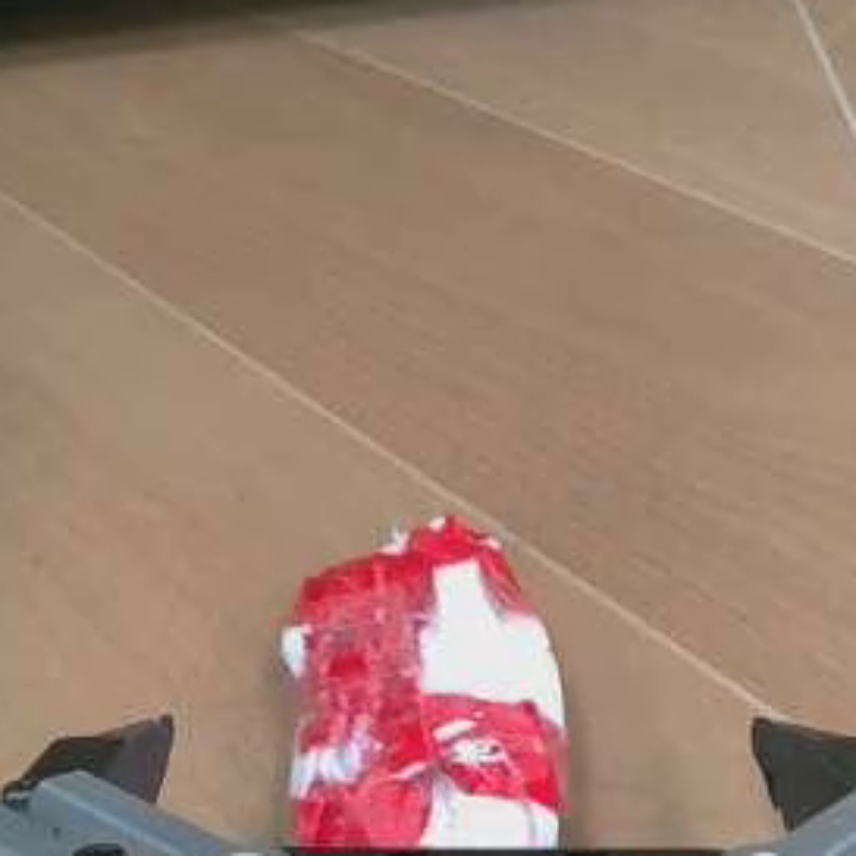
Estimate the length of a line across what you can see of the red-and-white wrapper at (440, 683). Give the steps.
True size: about 5.4 cm
Edges: (296, 683), (562, 683)
Size in the image = 562 - 296 = 266 px
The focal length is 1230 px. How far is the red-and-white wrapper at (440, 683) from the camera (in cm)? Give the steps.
Depth = focal length * true size / size in the image = 1230 * 5.4 / 266 = 25.0 cm
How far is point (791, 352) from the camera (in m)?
0.329
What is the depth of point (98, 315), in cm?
37.7
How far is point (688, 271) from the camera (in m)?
0.358
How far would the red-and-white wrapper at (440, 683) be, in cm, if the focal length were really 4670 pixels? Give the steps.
Depth = focal length * true size / size in the image = 4670 * 5.4 / 266 = 94.8 cm
